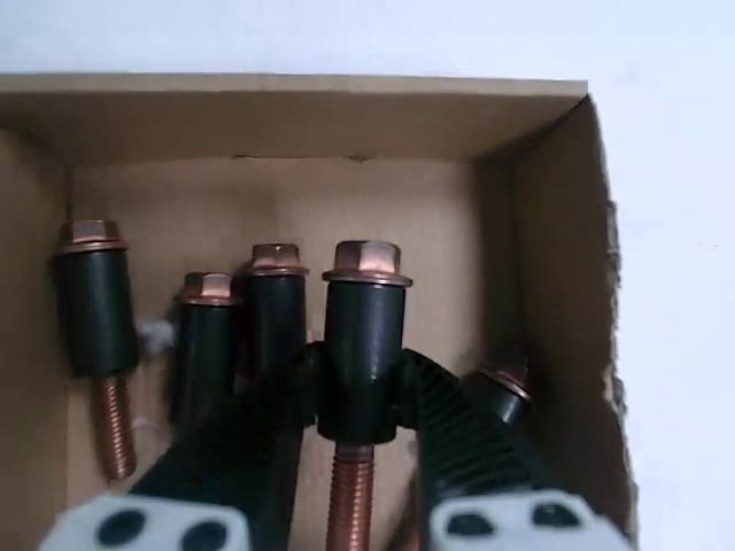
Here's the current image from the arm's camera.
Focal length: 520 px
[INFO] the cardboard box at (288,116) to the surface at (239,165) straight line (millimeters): 34
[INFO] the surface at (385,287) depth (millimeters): 121
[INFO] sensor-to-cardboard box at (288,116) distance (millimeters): 144
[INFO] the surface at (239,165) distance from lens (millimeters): 171
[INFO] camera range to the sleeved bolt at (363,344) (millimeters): 119
